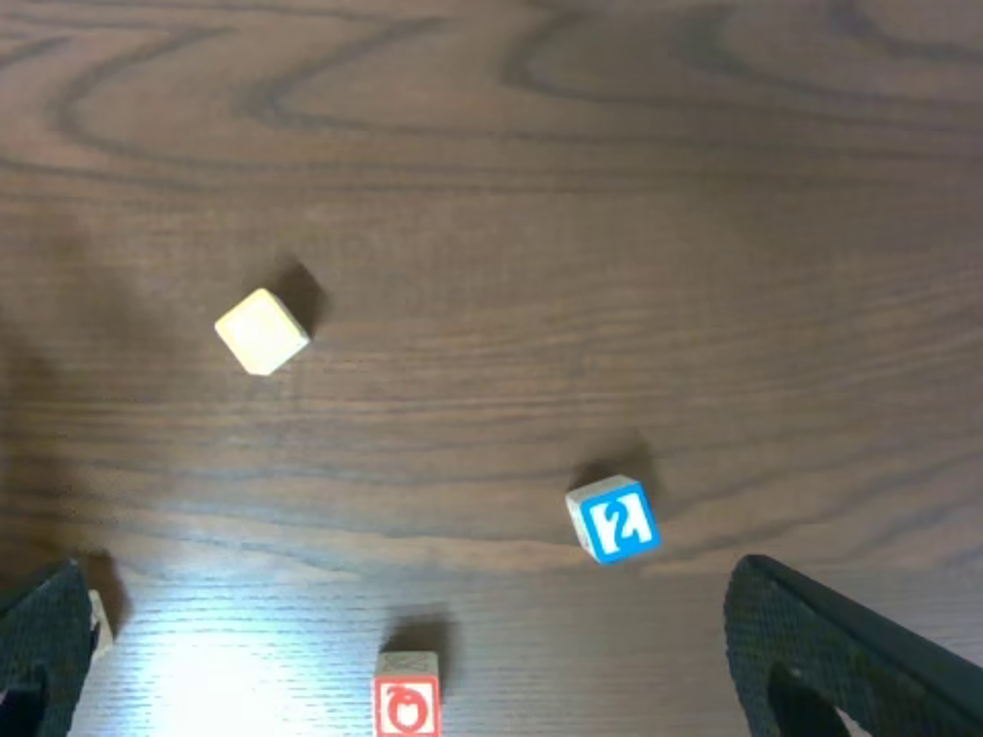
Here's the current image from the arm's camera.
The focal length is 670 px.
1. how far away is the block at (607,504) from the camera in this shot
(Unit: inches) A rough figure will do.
12in, roughly.
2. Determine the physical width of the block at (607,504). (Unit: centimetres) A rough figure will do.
3cm or so.
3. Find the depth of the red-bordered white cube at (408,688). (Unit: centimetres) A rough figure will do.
The red-bordered white cube at (408,688) sits about 30cm away.
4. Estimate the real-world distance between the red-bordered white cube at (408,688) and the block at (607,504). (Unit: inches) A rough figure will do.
Best guess: 5in.
